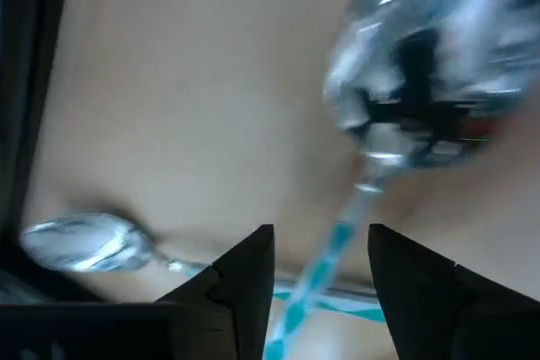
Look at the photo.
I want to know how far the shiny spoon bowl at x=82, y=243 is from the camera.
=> 15.0cm
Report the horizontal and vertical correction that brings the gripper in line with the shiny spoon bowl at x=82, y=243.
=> left: 10.8cm, down: 2.2cm
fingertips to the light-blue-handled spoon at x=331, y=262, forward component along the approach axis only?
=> 0.9cm
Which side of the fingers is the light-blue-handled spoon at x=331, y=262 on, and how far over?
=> right: 0.5cm
